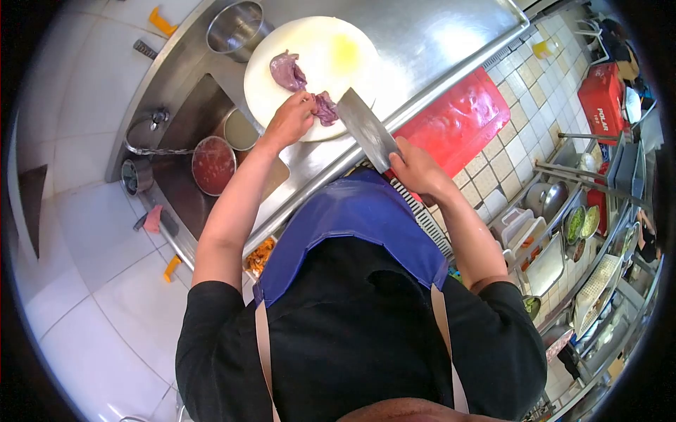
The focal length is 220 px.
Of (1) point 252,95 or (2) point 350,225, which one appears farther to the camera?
(1) point 252,95

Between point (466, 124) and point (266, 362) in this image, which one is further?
point (466, 124)

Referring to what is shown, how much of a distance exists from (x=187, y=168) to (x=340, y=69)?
0.864 meters

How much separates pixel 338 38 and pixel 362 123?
25.1cm

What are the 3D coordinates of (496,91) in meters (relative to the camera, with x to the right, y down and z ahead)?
(0.741, -0.505, 0.722)

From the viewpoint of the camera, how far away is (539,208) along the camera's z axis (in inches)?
37.79

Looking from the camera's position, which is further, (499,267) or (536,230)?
(536,230)

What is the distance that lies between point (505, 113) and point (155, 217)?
1.656 meters

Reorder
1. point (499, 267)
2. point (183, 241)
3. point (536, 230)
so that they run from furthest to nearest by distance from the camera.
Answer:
point (536, 230) > point (183, 241) > point (499, 267)

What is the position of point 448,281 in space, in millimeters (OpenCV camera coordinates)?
(148, 111, 252)

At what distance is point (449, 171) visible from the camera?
83.7 centimetres

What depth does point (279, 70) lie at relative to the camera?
464 mm

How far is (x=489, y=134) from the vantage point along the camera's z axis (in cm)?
76.5

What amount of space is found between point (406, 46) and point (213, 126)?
2.899ft

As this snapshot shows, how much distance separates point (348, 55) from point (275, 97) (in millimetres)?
215

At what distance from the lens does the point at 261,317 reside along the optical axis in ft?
0.614

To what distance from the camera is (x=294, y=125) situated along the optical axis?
43.8cm

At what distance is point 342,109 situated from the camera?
47.4 centimetres

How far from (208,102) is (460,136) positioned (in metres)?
1.083

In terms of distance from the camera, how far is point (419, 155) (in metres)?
0.370

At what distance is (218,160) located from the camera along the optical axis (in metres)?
0.873

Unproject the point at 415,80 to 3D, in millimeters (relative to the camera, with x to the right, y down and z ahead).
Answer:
(227, -352, 543)

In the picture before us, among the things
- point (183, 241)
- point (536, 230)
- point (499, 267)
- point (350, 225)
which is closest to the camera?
point (350, 225)
